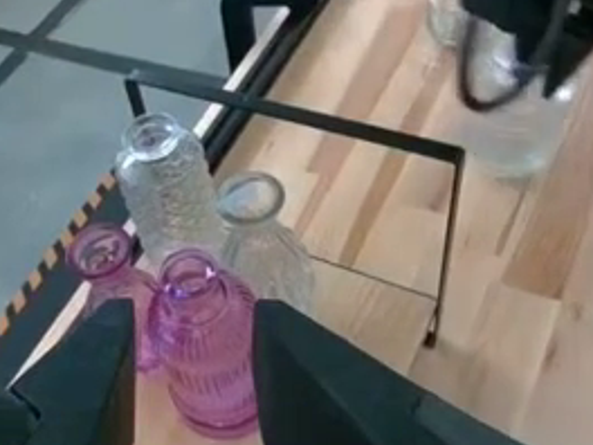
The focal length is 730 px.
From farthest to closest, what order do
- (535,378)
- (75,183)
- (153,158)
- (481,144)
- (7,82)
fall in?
(7,82) > (75,183) > (481,144) > (535,378) > (153,158)

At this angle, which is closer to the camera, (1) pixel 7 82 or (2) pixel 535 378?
(2) pixel 535 378

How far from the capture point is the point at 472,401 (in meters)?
0.489

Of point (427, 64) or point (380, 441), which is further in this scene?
point (427, 64)

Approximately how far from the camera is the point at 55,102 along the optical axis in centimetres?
202.8

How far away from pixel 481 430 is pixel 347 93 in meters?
0.617

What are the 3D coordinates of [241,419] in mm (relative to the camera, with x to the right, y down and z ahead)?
(-33, 113, 423)

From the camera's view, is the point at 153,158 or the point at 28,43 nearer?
the point at 153,158

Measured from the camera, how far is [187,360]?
377 mm

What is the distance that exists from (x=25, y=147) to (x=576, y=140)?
63.85 inches

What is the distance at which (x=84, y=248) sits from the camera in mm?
385

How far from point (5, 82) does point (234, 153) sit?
173.3cm

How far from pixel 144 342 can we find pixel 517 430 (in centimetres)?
23.1

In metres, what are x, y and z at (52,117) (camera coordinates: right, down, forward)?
(-0.692, -0.298, 1.983)

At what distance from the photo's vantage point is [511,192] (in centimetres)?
59.0

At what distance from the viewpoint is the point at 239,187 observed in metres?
0.408

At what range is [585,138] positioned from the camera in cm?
61.8

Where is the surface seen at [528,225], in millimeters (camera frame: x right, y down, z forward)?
(161, 2, 569)

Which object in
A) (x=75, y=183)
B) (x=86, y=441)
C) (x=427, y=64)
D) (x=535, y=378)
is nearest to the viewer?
(x=86, y=441)

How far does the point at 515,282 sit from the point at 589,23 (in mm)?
178

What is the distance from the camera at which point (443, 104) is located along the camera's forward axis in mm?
655

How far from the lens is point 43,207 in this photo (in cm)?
177.1

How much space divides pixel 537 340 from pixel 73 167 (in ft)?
5.092
